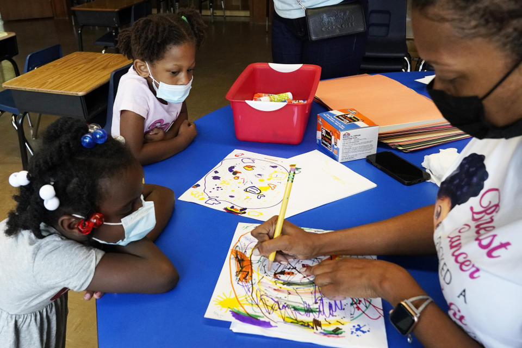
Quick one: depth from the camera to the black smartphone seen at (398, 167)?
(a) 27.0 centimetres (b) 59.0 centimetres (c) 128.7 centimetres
(c) 128.7 centimetres
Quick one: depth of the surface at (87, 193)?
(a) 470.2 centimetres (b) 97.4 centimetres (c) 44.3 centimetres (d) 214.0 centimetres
(b) 97.4 centimetres
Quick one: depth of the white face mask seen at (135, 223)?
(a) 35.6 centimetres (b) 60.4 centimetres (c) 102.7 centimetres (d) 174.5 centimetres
(c) 102.7 centimetres
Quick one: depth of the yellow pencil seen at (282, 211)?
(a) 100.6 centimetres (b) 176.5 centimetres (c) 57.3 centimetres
(a) 100.6 centimetres
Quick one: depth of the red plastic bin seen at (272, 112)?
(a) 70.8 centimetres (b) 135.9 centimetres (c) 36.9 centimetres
(b) 135.9 centimetres
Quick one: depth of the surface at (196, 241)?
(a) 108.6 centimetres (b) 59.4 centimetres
(a) 108.6 centimetres
